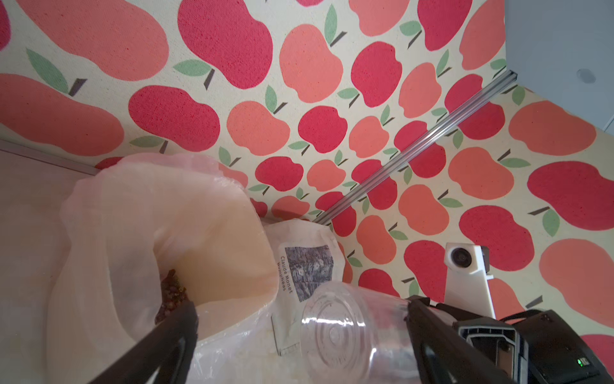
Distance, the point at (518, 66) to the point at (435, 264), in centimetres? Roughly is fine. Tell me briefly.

The real-world distance between the point at (518, 66) and the point at (435, 264) is approximately 65 centimeters.

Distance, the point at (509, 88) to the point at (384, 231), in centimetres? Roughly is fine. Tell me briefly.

The real-world distance between the point at (509, 88) and the point at (384, 231) is approximately 62 centimeters.

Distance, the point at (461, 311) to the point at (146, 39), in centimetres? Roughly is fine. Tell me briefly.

The real-world distance between the point at (461, 311) and the point at (146, 39) is approximately 59 centimeters.

